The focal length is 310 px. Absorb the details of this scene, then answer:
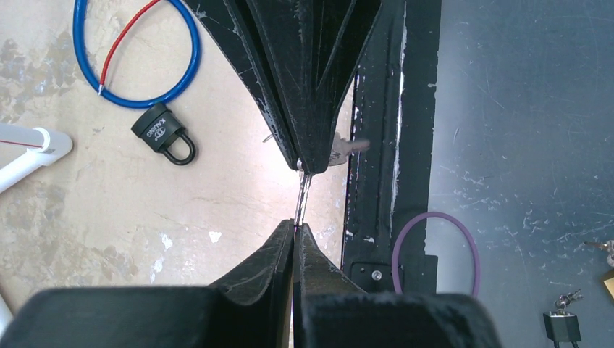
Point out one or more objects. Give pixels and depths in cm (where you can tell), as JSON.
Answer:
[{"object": "thin metal strip", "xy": [301, 197]}, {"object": "black padlock", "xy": [163, 134], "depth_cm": 42.2}, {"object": "table", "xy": [108, 218], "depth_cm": 44.3}]

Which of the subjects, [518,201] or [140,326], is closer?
[140,326]

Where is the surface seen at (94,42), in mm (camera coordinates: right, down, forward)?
(-324, -200, 458)

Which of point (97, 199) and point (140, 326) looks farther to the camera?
point (97, 199)

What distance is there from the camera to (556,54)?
1.420 ft

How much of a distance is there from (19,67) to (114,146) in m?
0.191

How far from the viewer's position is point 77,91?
45.4cm

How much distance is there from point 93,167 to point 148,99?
12.7 cm

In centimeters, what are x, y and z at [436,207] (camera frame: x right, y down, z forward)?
(17.1, 4.2, 42.6)

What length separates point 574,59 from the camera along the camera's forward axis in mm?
432

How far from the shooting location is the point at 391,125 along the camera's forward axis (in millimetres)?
436

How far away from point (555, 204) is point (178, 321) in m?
0.523

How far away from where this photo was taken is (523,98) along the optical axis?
43.1 centimetres

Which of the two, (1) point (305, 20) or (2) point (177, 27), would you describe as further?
(2) point (177, 27)

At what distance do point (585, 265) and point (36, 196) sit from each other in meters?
0.776

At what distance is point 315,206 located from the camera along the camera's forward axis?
438mm

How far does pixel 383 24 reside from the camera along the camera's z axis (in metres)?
0.444

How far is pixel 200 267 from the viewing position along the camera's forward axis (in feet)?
1.432
